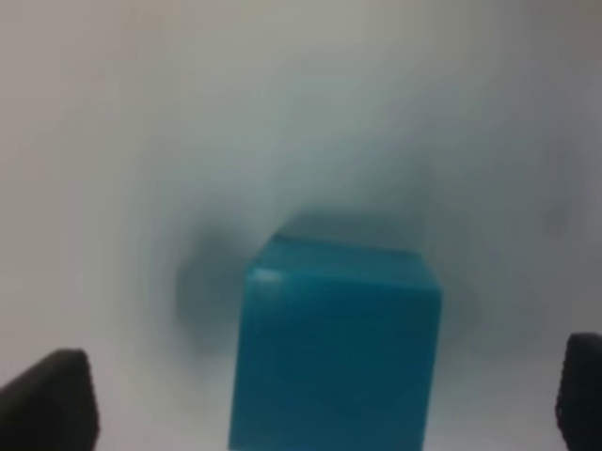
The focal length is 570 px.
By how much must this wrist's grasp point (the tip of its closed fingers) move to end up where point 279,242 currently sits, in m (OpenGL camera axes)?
(-0.008, 0.026, -0.018)

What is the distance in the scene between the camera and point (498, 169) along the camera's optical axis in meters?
0.139

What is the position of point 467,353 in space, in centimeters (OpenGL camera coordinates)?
(4.1, -3.2, -14.6)

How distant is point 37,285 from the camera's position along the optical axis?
14.4cm

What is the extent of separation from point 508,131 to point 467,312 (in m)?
0.046

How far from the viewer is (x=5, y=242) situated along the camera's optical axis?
14.2 centimetres

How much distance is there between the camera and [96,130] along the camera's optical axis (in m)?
0.138

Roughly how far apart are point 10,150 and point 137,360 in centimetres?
6.0

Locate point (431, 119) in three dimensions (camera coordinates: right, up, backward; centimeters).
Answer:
(3.1, 2.6, -13.9)

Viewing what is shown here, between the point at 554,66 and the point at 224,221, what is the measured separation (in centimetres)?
8.6

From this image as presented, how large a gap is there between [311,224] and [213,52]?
0.047 meters

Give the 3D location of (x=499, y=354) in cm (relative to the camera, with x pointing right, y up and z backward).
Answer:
(4.9, -3.2, -14.5)

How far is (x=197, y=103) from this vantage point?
137 millimetres

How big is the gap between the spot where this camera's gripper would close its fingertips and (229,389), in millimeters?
38

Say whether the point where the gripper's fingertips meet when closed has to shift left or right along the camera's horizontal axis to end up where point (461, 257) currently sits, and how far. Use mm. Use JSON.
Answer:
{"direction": "right", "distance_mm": 37}

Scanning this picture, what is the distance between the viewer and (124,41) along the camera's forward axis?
5.32 inches

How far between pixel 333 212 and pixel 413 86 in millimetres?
36

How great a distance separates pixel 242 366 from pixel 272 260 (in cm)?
2.2

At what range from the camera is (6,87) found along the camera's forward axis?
0.137 m

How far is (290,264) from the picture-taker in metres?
0.119

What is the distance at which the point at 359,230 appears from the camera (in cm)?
14.4
